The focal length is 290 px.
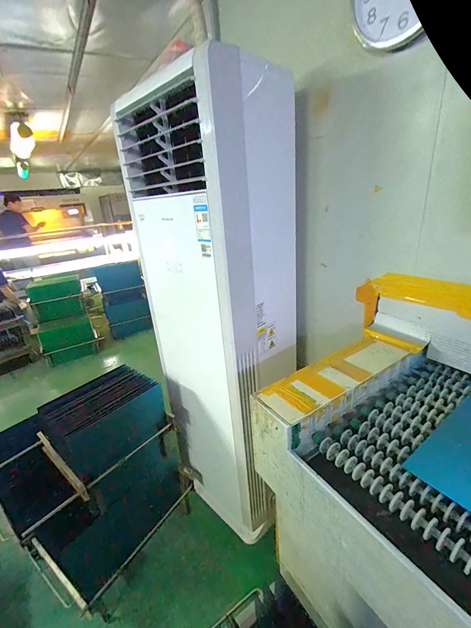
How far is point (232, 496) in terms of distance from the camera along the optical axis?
1596 millimetres

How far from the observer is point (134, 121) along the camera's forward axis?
1.084m

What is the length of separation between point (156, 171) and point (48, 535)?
5.404 feet

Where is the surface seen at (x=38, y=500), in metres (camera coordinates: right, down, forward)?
(-0.851, 0.809, 1.261)

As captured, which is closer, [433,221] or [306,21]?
[433,221]

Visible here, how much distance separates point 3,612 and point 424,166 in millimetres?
2340

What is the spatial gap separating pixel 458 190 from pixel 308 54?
0.702 meters

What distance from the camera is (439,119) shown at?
75.9 centimetres

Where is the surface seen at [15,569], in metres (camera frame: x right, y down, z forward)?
(-1.059, 1.229, 1.403)

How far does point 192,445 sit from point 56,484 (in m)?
0.664

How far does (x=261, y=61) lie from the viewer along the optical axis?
1.045 m

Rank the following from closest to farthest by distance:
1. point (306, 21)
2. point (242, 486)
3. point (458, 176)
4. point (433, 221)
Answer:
point (458, 176)
point (433, 221)
point (306, 21)
point (242, 486)

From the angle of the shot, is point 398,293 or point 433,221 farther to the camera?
point 398,293

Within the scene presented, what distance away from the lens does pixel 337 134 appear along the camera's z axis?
0.998 m

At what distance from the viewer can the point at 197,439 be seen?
1.681 meters

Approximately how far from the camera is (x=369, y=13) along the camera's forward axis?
79.3 centimetres

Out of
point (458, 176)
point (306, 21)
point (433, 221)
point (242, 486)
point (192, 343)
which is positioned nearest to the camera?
point (458, 176)

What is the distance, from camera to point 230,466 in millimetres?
1692

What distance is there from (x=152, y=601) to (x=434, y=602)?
4.415ft

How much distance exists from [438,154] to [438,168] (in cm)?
3.5

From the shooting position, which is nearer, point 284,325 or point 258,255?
point 258,255

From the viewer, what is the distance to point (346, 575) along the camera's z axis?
59.9 centimetres

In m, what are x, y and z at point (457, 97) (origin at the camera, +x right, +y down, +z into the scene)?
(0.544, -0.530, 0.713)
